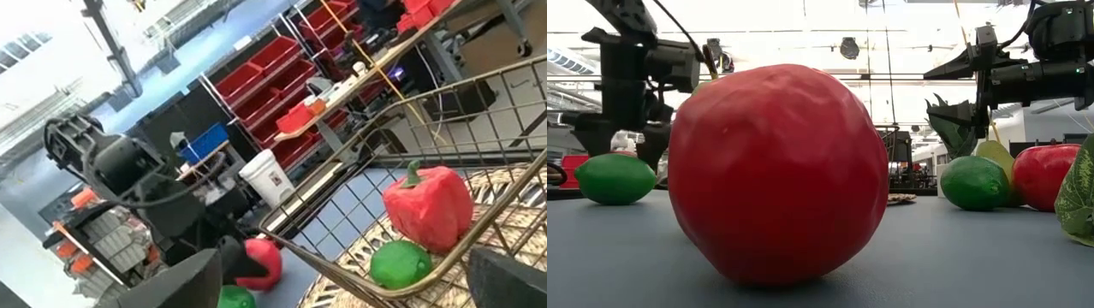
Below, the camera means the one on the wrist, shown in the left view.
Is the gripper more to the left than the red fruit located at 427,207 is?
yep
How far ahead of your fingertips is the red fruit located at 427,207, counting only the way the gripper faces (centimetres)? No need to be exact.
23 cm
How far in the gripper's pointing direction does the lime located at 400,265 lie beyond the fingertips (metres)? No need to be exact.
0.20 m
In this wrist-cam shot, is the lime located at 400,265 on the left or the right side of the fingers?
right
